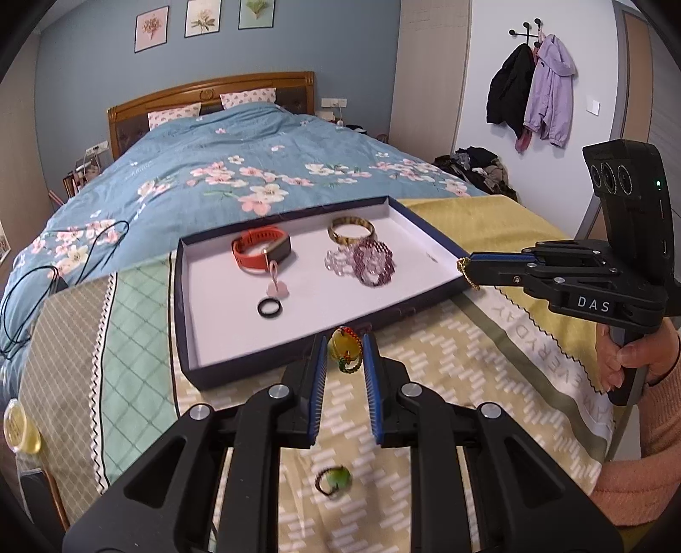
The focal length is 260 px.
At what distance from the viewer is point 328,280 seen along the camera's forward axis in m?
0.27

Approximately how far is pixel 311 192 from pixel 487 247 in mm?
433

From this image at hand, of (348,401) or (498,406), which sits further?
(348,401)

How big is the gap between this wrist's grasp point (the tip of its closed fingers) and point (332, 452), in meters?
0.09

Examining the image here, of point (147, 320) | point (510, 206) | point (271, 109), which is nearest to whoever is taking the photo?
point (147, 320)

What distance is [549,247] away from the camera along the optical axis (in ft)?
0.52

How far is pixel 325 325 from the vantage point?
0.750ft

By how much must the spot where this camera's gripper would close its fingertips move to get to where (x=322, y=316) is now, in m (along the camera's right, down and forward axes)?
(-0.018, 0.004, 0.106)

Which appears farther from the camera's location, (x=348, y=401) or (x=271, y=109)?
(x=271, y=109)

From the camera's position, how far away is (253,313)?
0.23 m

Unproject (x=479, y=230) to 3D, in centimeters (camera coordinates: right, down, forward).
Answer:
(22.5, -7.2, 38.8)

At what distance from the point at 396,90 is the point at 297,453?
287.9 centimetres

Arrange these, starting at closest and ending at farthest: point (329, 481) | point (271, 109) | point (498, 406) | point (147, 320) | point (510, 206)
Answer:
point (498, 406) < point (329, 481) < point (147, 320) < point (510, 206) < point (271, 109)

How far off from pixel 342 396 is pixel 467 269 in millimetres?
130

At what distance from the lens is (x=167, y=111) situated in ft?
4.47

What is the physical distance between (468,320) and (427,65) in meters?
2.46

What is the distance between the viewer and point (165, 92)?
52.62 inches

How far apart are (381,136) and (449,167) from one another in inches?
46.61

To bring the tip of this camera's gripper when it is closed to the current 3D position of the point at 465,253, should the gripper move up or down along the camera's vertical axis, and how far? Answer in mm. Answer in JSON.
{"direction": "up", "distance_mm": 58}

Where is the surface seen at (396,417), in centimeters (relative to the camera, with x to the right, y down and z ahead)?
(1.6, 4.4, 7.0)

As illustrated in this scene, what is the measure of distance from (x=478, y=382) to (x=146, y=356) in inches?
11.53

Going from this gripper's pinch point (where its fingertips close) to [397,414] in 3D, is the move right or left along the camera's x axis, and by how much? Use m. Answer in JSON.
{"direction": "right", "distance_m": 0.017}

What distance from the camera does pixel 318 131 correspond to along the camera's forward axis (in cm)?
135.7

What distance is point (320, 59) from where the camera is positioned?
1751mm

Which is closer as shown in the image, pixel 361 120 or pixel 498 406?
pixel 498 406

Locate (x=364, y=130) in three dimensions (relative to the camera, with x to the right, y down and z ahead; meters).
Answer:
(0.200, -1.380, 2.254)

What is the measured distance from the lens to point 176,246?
413mm
